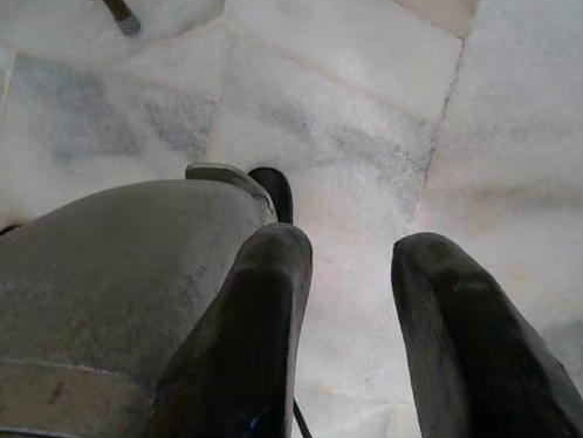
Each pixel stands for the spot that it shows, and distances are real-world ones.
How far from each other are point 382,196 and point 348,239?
7.2 centimetres

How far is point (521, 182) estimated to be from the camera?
0.61 metres

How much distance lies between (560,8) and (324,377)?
0.57m

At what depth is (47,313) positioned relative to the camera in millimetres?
105

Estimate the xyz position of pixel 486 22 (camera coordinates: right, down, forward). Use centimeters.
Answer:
(24.8, -25.0, 59.0)

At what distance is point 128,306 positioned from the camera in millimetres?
109

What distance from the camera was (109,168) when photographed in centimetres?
62.7

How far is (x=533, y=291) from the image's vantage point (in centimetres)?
61.8

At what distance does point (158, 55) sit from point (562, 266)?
1.956ft

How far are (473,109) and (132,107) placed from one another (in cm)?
43.8

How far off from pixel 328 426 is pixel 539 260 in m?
0.36

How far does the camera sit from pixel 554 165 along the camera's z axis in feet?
1.98

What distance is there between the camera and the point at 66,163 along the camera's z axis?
2.065 ft

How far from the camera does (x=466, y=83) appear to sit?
0.60 metres

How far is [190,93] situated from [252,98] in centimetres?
7.9

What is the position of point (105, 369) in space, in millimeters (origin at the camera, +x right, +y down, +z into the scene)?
(-36, 29, 93)

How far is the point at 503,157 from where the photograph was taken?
604 millimetres

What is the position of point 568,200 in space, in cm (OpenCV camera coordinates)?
(36.6, -2.4, 60.5)
